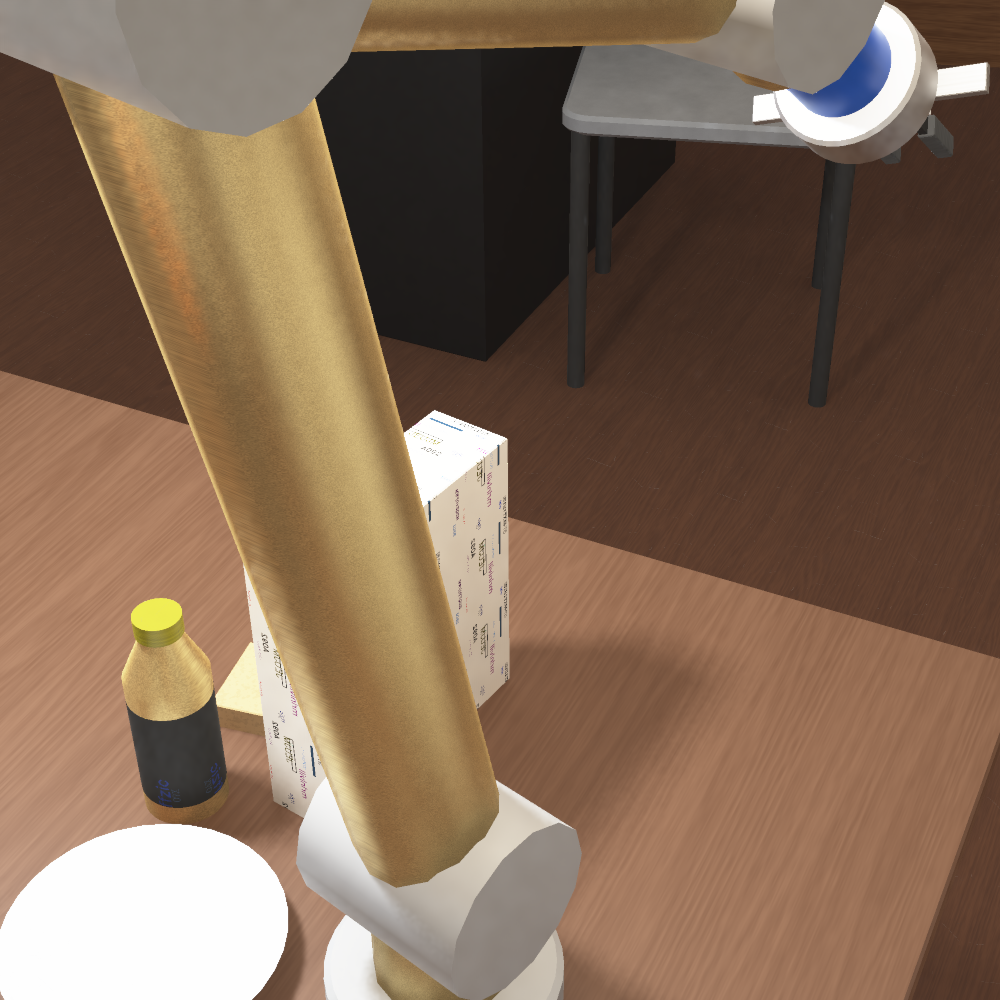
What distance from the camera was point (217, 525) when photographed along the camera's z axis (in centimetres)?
130.6

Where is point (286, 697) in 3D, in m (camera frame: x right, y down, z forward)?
(-0.128, 0.118, 0.997)

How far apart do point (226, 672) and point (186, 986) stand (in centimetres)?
26.9

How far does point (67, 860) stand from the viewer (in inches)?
39.55

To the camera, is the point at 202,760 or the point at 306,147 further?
the point at 202,760

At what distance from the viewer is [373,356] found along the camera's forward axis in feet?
2.028

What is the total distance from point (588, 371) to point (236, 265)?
2.157 metres

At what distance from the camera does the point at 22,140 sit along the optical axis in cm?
343.7

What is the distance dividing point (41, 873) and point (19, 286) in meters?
2.112

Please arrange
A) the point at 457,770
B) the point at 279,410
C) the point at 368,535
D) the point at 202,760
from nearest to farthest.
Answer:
the point at 279,410 → the point at 368,535 → the point at 457,770 → the point at 202,760

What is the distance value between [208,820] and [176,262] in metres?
0.584

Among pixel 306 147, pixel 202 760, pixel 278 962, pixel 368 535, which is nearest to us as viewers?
pixel 306 147

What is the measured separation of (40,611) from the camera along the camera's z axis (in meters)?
1.224

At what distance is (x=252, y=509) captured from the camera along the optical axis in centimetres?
63.8

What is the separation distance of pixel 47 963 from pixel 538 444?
64.48 inches

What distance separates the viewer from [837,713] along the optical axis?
1129mm

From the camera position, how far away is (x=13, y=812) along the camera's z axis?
1.063 metres

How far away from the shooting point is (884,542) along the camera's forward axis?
2322 mm

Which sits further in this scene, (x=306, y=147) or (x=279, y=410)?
(x=279, y=410)

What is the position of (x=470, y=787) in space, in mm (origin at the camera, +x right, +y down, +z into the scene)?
(-14, 136, 791)

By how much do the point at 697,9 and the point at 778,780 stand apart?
553 millimetres

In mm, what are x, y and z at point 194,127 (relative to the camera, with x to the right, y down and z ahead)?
(-88, -108, 482)
